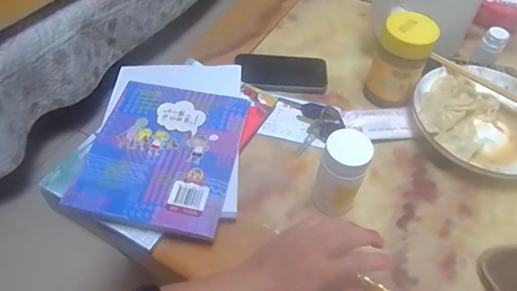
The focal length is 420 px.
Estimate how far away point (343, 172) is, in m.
0.458
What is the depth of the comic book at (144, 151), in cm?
52.3
